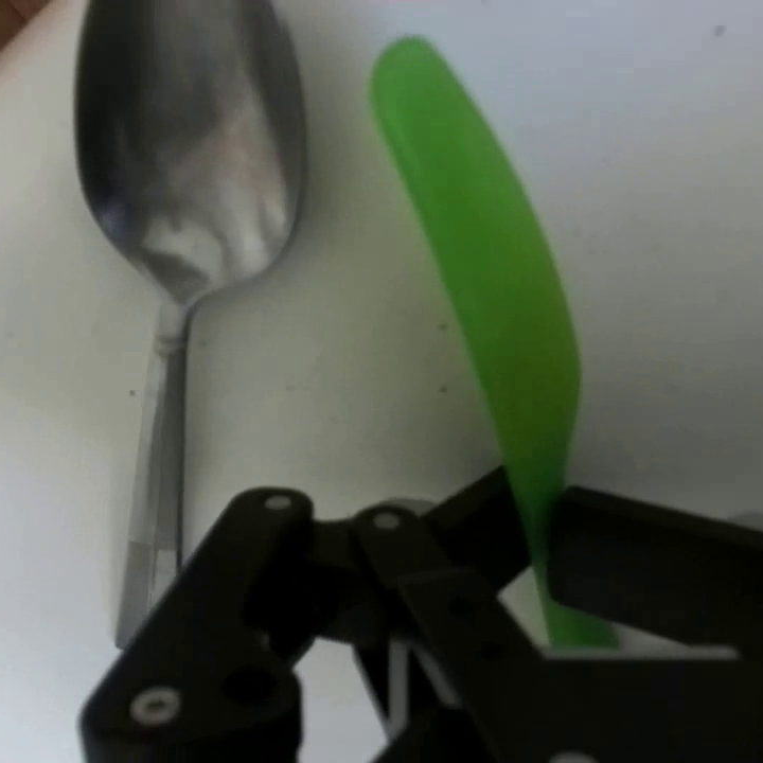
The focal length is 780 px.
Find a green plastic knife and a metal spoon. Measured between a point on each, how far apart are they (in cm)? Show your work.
Green plastic knife: pixel (485, 236), depth ≈ 12.7 cm
Metal spoon: pixel (189, 120), depth ≈ 10.5 cm
Difference across the image ≈ 4.4 cm
Depth difference = 12.7 - 10.5 = 2.2 cm
Straight-line distance = √(difference across the image² + depth difference²) = √(4.4² + 2.2²) = 4.9 cm
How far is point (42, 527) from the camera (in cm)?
17.3
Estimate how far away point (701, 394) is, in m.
0.15
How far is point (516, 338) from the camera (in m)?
0.14
